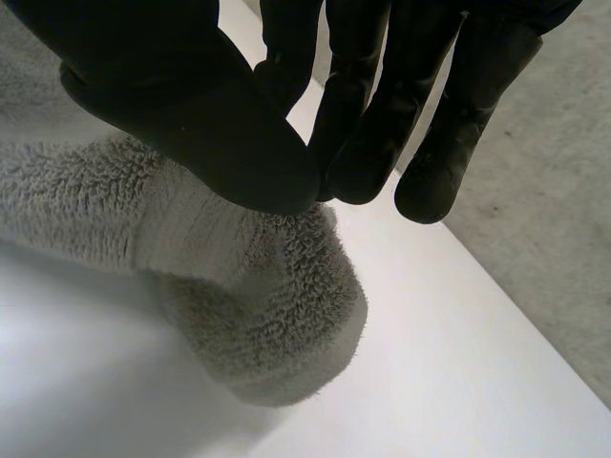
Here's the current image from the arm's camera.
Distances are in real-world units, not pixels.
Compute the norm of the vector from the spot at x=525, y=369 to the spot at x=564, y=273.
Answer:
189 mm
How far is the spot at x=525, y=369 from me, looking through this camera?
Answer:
456 mm
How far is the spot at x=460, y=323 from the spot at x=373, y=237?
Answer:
140 mm
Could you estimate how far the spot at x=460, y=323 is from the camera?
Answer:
429 mm
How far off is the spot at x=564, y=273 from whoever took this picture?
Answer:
558 mm
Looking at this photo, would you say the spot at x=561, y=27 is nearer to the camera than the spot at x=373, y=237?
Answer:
no
